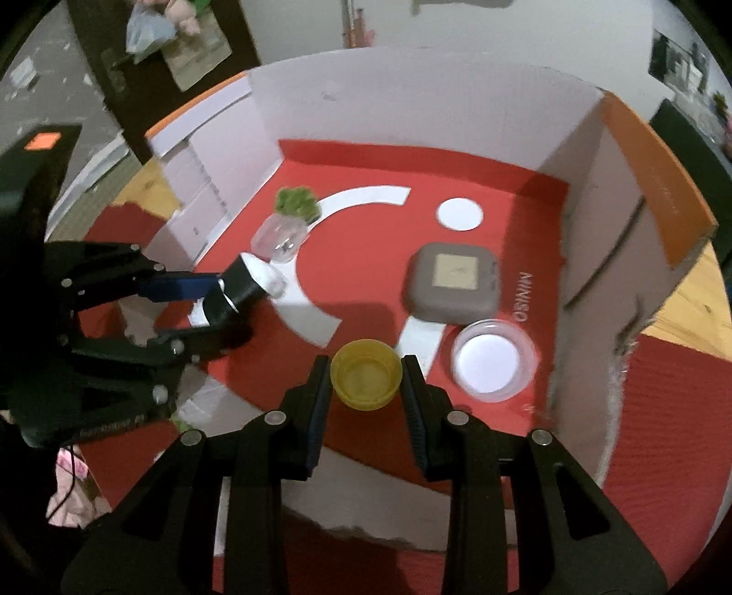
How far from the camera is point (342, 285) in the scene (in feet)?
0.556

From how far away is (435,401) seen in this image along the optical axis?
8.8 centimetres

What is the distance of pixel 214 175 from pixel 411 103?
16.2 cm

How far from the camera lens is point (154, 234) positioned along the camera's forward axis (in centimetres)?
25.1

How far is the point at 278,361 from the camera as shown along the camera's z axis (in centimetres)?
14.7

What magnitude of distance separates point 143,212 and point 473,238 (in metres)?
0.395

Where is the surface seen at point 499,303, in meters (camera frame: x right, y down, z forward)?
(0.069, 0.006, 0.131)

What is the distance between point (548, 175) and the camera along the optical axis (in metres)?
0.153

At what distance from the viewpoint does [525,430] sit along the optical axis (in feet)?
0.333

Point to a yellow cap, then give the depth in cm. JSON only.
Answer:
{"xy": [366, 373], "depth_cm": 11.4}

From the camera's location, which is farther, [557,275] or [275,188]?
[275,188]

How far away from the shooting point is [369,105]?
0.584 feet

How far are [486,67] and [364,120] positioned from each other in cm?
10.3

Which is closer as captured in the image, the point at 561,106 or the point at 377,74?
the point at 561,106

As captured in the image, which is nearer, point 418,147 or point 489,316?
point 489,316

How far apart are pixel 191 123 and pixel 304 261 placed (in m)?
0.140

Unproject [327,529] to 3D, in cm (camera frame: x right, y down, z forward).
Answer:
(-1.7, 11.3, 9.8)

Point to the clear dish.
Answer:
(494, 359)

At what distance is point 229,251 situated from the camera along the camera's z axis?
202 mm
